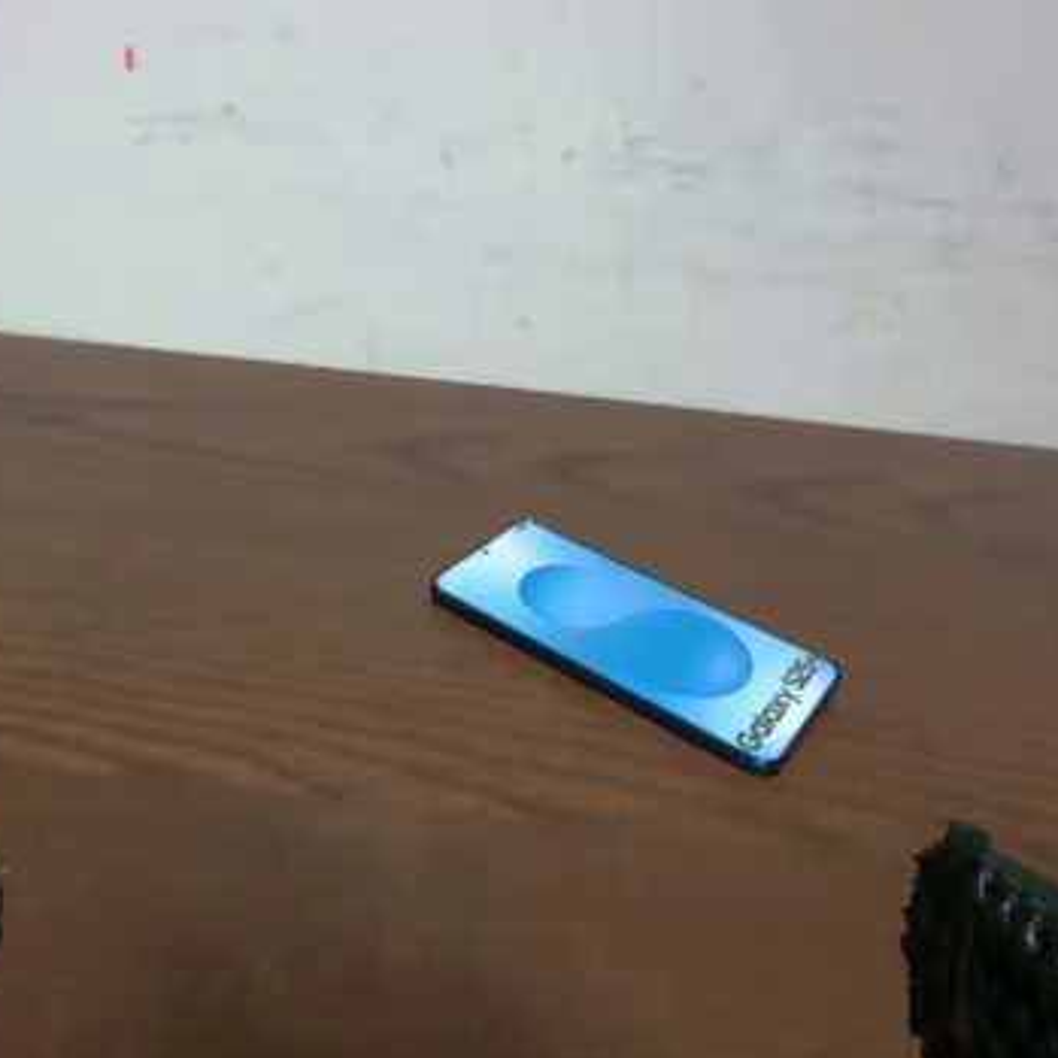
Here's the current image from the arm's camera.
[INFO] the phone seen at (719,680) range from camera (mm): 372
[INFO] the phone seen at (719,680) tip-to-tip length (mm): 152
